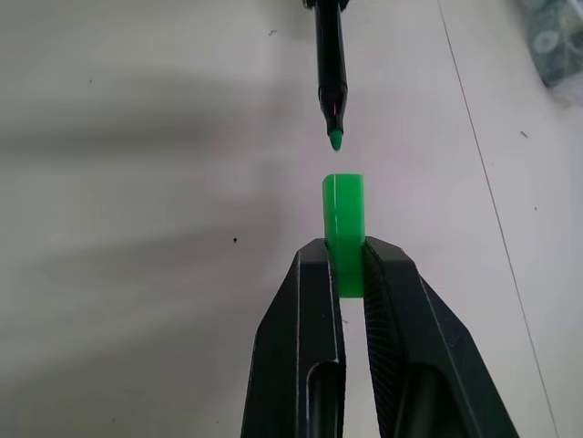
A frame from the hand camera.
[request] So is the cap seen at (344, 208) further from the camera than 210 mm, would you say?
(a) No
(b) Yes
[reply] a
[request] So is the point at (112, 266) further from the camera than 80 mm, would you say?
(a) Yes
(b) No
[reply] a
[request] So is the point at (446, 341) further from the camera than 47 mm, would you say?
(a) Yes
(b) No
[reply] a
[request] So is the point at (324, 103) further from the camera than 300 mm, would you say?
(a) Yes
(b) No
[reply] b
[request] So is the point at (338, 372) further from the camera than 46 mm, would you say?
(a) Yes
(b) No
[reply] a
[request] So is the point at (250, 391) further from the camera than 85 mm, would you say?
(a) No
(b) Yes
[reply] a
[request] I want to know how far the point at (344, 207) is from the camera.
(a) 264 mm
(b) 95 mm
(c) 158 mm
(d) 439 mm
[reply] b
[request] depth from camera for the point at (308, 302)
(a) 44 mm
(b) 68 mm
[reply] b
